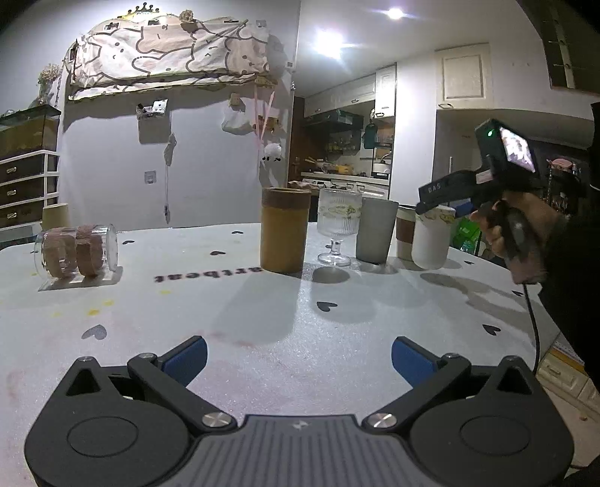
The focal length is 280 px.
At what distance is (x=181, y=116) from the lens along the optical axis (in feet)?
3.365

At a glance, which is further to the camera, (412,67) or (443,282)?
(412,67)

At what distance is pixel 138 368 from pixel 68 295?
1.022 ft

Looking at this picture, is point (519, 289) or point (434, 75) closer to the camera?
point (519, 289)

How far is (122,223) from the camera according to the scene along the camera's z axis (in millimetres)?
1073

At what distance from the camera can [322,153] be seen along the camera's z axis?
3.524 m

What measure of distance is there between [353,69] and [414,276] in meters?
2.471

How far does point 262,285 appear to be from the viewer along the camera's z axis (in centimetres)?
36.5

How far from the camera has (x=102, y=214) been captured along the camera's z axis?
1.012 meters

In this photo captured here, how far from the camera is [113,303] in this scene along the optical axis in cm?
27.3

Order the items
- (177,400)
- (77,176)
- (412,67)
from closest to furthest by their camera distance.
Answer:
(177,400) → (77,176) → (412,67)

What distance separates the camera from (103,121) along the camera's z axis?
86.5 cm

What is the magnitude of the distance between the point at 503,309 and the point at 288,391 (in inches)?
13.23

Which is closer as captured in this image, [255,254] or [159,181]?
[255,254]

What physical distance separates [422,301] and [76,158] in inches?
53.86

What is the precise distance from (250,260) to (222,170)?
0.914 metres

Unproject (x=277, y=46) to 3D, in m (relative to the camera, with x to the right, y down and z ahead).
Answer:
(-0.109, -1.140, 1.057)

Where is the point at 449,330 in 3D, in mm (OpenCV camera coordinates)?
(165, 62, 271)

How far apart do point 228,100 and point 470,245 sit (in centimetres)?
166.6

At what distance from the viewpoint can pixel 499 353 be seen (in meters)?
0.224

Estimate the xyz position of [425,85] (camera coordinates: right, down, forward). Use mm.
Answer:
(909, -1350, 1526)

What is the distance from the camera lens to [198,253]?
47.3cm

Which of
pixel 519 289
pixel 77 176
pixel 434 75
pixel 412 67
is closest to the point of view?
pixel 519 289
